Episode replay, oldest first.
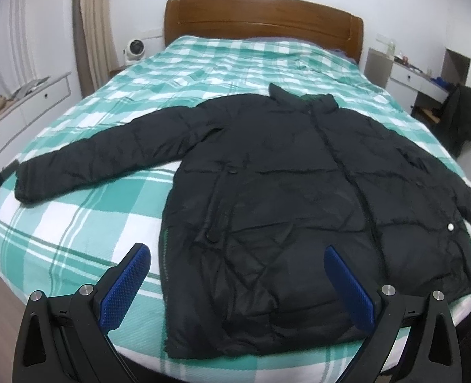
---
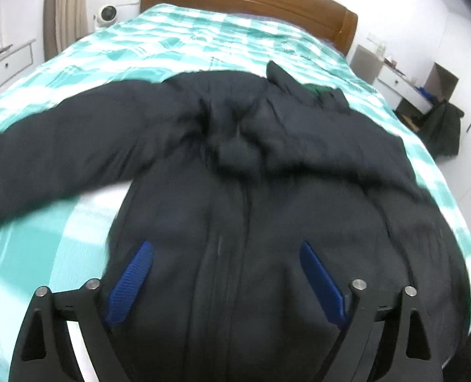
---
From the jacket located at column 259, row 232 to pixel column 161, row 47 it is 611 mm.
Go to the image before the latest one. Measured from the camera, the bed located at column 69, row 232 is 222 mm away.
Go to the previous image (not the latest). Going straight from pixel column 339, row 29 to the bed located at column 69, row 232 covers 2160 mm.
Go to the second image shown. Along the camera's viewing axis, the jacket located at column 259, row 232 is 160 mm out.
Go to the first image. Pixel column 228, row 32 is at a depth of 1375 mm.
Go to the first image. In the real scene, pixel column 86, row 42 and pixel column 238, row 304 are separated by 2273 mm, point to point.
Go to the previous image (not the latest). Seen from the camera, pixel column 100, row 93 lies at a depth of 687 mm.
